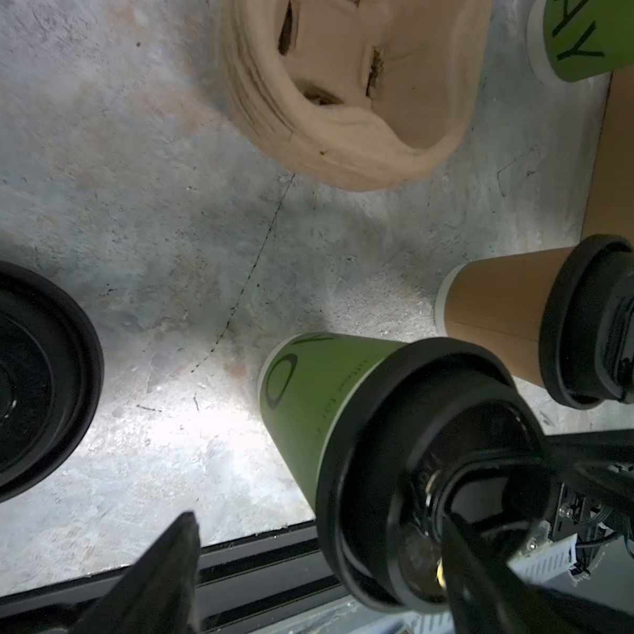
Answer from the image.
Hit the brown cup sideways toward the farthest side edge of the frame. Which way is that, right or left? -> Left
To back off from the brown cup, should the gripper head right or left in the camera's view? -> Left
